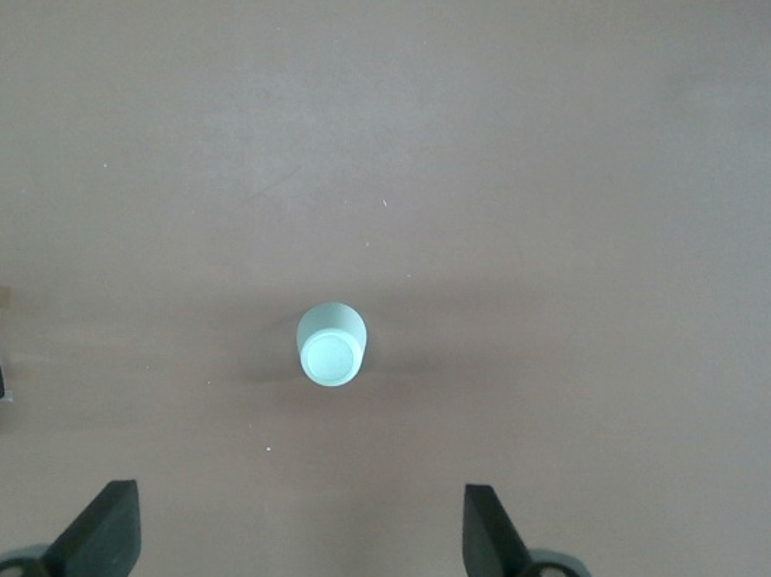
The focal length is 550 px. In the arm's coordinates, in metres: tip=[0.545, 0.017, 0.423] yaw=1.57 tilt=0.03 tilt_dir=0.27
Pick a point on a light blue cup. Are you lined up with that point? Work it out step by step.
Light blue cup: at (332, 329)
Going straight down, the gripper lands at: (326, 295)
Offset right in the picture ≈ 0.006 m
Offset up in the picture ≈ -0.020 m
Picture right, in the arm's axes = (cos(yaw), sin(yaw)) = (cos(1.57), sin(1.57)) = (0.001, 1.000)
Picture up, in the arm's axes = (-sin(yaw), cos(yaw)) = (-1.000, 0.001)
Move = offset right × picture right + offset up × picture up = 0.006 × (0.001, 1.000) + (-0.020) × (-1.000, 0.001) = (0.020, 0.006) m
Target = tip + move = (0.545, 0.017) + (0.020, 0.006) = (0.565, 0.023) m
Length of the move = √(0.020² + 0.006²) = 0.021 m
Lined up (within 0.02 m)? 0.021 ≥ 0.02, so no
